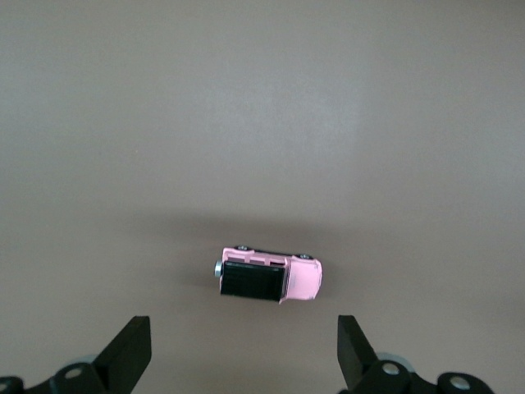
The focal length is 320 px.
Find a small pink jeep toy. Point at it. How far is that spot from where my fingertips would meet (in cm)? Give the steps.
Where the fingertips would meet: pixel (245, 320), depth ≈ 16.4 cm
Small pink jeep toy: pixel (252, 274), depth ≈ 36.5 cm
Ahead = object depth - fingertip depth = 36.5 - 16.4 = 20.1 cm
Right of the fingertips ≈ -0.4 cm
Down from the fingertips ≈ 2.3 cm
Distance = √(ahead² + right² + down²) = √(20.1² + (-0.4)² + 2.3²) = 20.2 cm
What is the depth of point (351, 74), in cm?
38.3
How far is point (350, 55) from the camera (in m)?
0.380
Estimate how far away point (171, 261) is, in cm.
41.3
